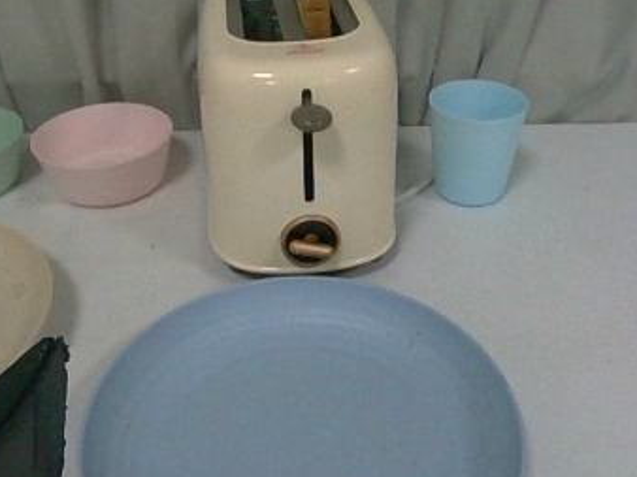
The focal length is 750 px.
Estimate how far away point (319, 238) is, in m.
0.493
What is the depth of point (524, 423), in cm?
41.2
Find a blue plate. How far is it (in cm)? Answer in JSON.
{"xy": [300, 449], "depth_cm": 39.1}
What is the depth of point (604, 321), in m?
0.482
